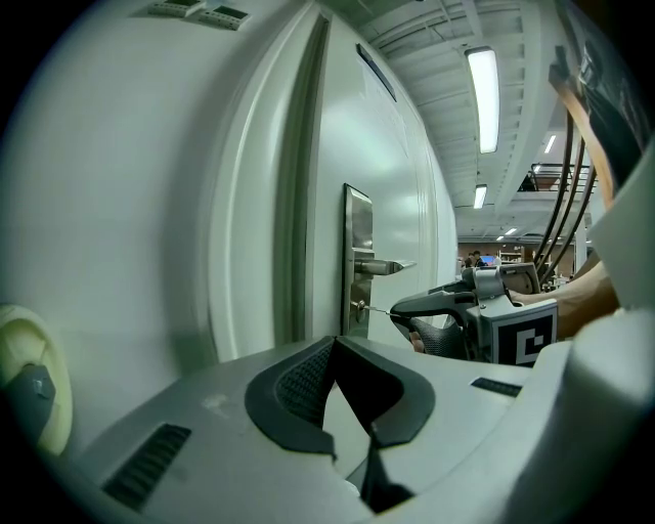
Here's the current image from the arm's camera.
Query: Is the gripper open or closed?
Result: The gripper is open, with a gap between its dark fingers.
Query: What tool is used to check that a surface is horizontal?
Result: A spirit level
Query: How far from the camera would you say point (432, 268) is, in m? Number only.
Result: 0.792
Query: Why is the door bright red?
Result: The door isn't red; it is a pale whitish colour.
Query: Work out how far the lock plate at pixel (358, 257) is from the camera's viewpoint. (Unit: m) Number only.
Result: 0.230
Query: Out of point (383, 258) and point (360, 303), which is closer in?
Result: point (360, 303)
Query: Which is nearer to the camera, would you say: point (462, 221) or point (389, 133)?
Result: point (389, 133)
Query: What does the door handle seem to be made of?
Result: The door handle seems to be made of shiny metal.
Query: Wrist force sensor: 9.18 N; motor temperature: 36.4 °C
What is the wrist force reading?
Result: The wrist force sensor reads 9.18 N.
